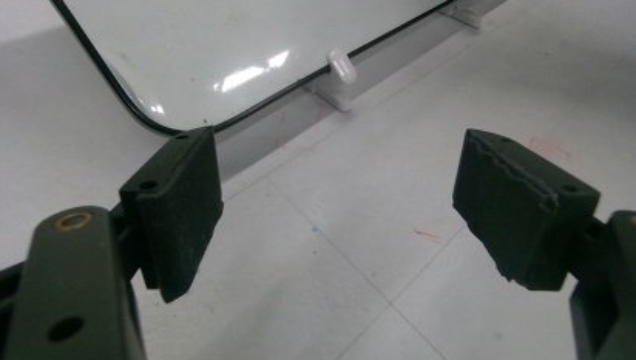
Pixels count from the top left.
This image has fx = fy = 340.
Give a pixel on a small white clip, and its distance along the optical axis in inches.
=> (341, 68), 7.8 inches
Report the depth value at point (108, 99). Answer in inches.
=> 8.6 inches
